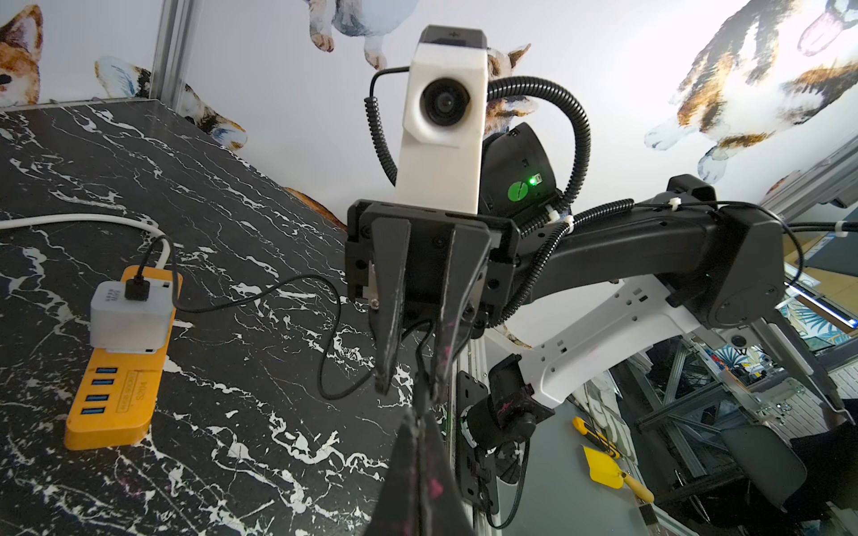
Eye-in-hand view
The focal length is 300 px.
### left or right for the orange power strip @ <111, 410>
left

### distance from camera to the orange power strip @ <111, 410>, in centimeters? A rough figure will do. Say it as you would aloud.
twenty-four centimetres

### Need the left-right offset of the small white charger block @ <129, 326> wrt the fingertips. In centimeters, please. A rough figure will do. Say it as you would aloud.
left: twenty-four centimetres

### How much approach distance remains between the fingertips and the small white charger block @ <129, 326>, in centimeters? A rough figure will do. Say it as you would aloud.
fourteen centimetres

